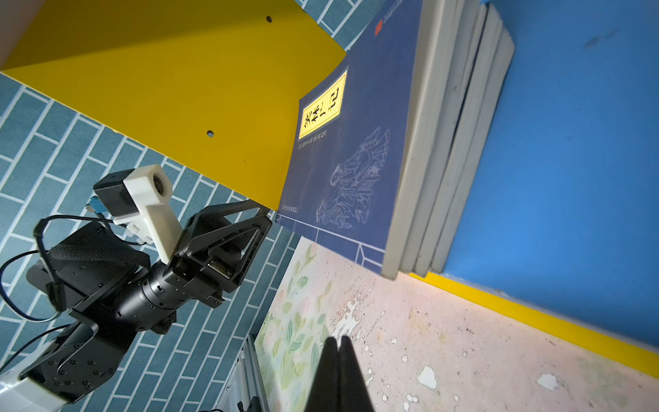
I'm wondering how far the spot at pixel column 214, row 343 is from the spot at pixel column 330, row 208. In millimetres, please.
Approximately 693 millimetres.
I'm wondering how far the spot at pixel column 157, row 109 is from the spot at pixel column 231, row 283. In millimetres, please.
Approximately 166 millimetres.
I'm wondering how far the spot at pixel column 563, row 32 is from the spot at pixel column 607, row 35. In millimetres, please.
Approximately 20 millimetres.
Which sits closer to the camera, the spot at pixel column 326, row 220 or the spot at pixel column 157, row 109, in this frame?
The spot at pixel column 326, row 220.
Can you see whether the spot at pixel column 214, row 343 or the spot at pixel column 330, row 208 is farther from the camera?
The spot at pixel column 214, row 343.
